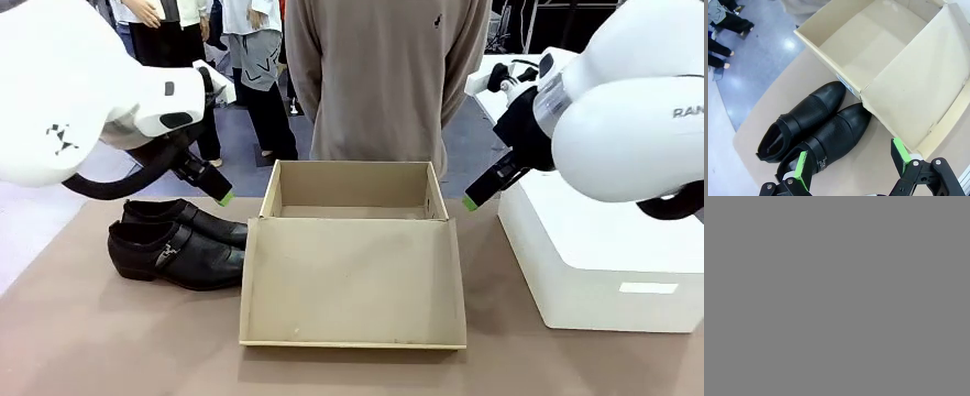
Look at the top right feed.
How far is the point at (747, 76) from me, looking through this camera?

About 1.543 m.

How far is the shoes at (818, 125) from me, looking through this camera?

About 0.332 m.

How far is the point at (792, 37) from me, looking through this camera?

About 1.469 m.

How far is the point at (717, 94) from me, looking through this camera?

About 1.635 m.

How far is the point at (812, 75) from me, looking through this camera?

About 0.405 m.

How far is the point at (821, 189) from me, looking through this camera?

About 0.363 m.

